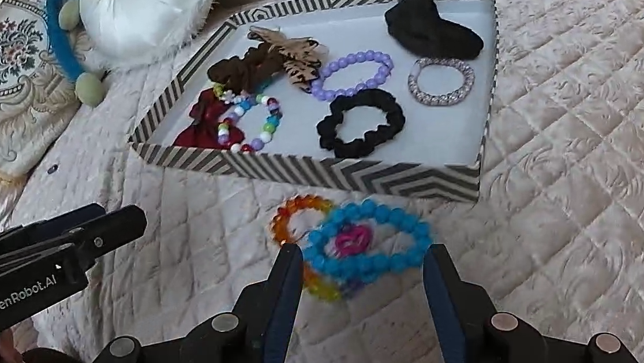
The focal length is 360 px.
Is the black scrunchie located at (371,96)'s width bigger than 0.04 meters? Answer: Yes
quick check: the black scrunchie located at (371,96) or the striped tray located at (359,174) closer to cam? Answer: striped tray
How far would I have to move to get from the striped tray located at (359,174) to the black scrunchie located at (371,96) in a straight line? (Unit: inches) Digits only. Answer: 3.4
